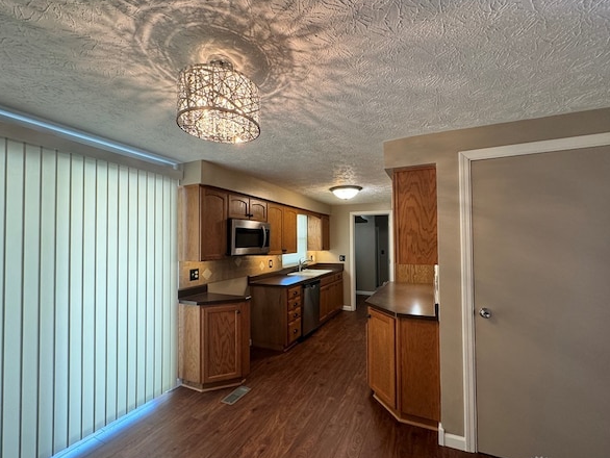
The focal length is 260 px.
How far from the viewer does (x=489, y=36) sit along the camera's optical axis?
1061mm

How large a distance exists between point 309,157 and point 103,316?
89.4 inches

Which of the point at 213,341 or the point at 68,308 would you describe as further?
the point at 213,341

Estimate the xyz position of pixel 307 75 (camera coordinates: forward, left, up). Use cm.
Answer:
(133, -2, 76)

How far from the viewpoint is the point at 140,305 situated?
2.44 m

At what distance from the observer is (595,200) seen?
62.5 inches

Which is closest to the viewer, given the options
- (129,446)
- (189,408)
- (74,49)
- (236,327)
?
(74,49)

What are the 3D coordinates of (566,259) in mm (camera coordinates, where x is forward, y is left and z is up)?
(1628, -1683, -200)

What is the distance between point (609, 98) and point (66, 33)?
2.73 metres

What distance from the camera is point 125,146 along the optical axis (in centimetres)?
234

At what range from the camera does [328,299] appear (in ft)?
16.4

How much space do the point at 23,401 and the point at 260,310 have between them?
94.3 inches

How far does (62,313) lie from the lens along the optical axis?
75.3 inches

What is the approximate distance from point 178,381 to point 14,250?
6.14ft

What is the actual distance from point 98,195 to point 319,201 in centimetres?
379

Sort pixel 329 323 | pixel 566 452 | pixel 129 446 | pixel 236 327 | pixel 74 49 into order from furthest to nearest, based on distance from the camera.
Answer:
1. pixel 329 323
2. pixel 236 327
3. pixel 129 446
4. pixel 566 452
5. pixel 74 49

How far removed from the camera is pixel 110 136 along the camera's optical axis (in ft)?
7.01

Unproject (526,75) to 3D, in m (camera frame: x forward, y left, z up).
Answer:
(1.31, -1.11, 0.77)

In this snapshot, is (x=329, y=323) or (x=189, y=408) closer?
(x=189, y=408)

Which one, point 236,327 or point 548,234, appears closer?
point 548,234

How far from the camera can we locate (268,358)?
3.37 metres

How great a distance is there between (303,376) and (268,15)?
10.2ft

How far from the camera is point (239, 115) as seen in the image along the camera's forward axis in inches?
47.2
